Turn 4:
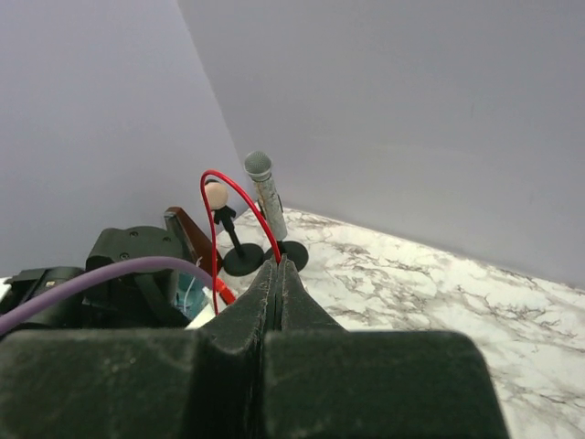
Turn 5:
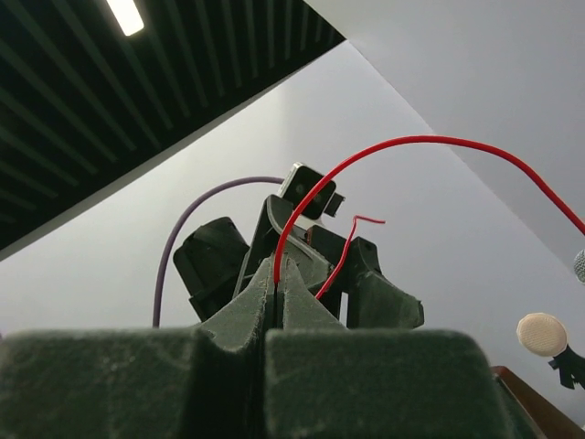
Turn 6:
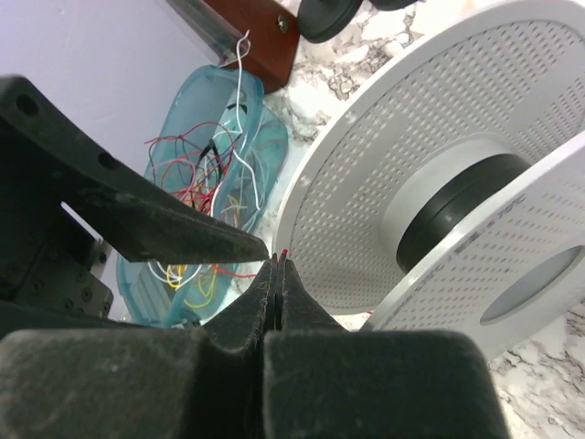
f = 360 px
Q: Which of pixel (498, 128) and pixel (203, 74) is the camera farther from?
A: pixel (203, 74)
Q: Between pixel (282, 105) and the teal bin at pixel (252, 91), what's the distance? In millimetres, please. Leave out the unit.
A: 101
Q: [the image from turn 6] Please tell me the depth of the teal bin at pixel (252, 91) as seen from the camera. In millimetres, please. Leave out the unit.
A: 403
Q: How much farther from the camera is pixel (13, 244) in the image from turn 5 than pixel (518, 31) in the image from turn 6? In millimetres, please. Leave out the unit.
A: 2382
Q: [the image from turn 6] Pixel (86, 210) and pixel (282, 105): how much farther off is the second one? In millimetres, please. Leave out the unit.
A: 344
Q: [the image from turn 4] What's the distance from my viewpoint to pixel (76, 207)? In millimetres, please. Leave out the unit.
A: 767
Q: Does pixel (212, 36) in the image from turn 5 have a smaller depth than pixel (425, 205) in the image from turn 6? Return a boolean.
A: false
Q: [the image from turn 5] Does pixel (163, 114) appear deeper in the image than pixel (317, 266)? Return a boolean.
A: true
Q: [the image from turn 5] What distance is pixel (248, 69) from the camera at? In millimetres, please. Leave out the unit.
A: 2724
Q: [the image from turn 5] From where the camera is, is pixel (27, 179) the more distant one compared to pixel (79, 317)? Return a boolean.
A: true
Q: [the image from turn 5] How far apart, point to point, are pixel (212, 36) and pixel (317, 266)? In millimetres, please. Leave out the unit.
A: 2472
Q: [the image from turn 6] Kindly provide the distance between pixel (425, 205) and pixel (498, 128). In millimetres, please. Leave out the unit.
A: 50
